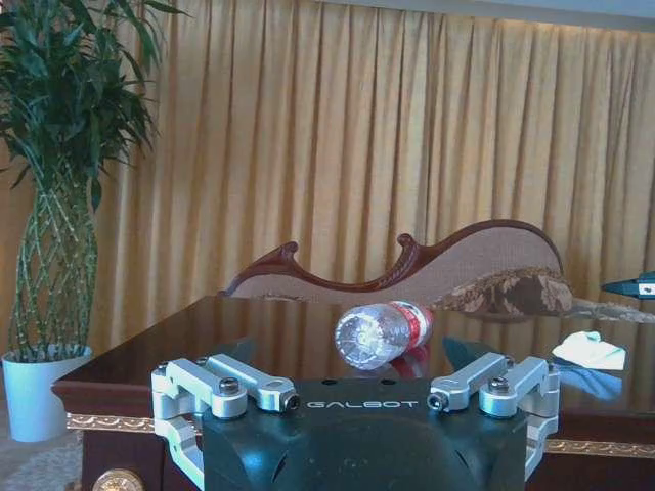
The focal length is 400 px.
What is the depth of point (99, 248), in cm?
243.1
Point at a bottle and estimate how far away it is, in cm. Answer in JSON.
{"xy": [374, 332], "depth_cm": 39.5}
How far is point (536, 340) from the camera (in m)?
0.57
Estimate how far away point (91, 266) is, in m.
1.87
